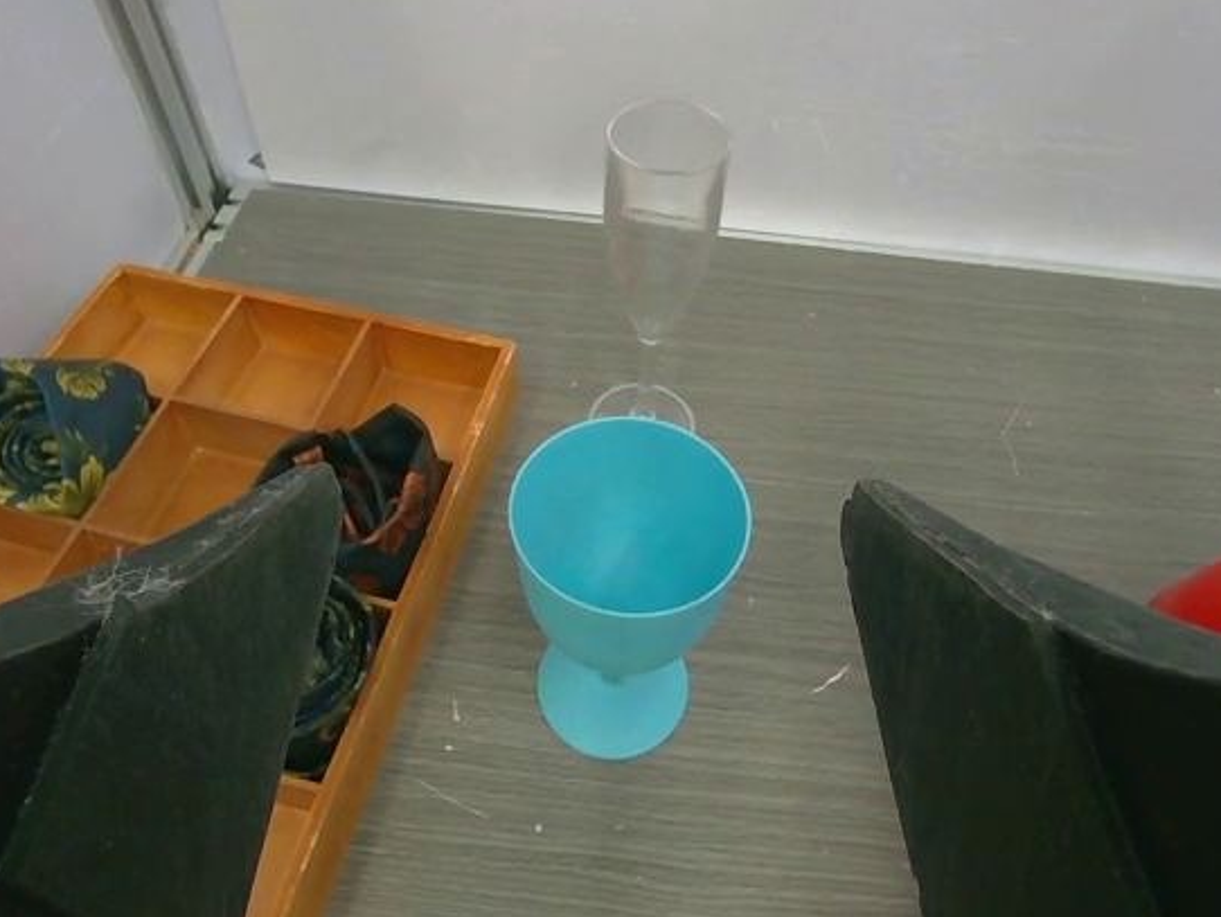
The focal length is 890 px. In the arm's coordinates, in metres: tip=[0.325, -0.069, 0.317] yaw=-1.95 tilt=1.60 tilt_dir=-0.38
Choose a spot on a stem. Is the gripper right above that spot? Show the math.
Stem: pixel (649, 402)
Where the gripper would land: (566, 891)
Error right in the picture ≈ 0.045 m
Error up in the picture ≈ 0.271 m
Picture right, in the arm's axes = (cos(yaw), sin(yaw)) = (cos(-1.95), sin(-1.95)) = (-0.370, -0.929)
Picture up, in the arm's axes = (-sin(yaw), cos(yaw)) = (0.929, -0.370)
Move = error right × picture right + error up × picture up = 0.045 × (-0.370, -0.929) + 0.271 × (0.929, -0.370) = (0.235, -0.142) m
New position = tip + move = (0.325, -0.069) + (0.235, -0.142) = (0.560, -0.211) m
Length of the move = √(0.235² + (-0.142)²) = 0.275 m
Lined up (within 0.02 m)? 0.275 ≥ 0.02, so no
